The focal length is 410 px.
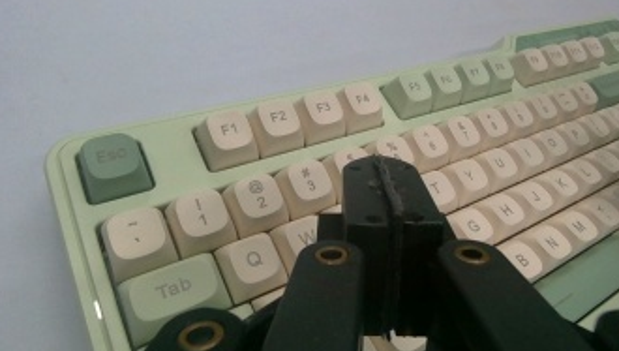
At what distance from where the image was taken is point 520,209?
0.517 ft

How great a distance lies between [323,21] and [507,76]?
0.388ft

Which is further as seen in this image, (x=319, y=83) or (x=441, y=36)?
(x=441, y=36)

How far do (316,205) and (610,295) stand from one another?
122 millimetres

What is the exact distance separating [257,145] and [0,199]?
0.313ft

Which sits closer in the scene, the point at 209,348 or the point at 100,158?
the point at 209,348

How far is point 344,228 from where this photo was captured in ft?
0.260

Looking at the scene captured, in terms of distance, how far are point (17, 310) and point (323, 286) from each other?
121mm

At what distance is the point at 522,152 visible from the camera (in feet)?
0.577

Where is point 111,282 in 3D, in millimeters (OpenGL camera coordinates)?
(-56, -31, -119)

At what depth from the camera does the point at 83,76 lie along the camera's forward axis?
19.5 cm

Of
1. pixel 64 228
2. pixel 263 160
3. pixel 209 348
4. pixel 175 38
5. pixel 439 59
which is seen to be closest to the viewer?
pixel 209 348

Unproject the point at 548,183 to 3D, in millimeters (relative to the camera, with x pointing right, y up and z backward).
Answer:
(104, -3, -171)

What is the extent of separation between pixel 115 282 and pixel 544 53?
0.759 ft

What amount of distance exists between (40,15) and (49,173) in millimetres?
125

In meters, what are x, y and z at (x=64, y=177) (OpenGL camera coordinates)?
(-0.076, -0.001, -0.131)

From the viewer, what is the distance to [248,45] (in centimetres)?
23.1

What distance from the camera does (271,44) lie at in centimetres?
23.6

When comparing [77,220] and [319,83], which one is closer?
[77,220]

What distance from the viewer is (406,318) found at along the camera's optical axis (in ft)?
0.253

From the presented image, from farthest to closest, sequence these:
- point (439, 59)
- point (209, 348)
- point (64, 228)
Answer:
point (439, 59) → point (64, 228) → point (209, 348)

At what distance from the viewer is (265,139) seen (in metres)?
0.147

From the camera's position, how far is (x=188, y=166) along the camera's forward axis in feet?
0.466
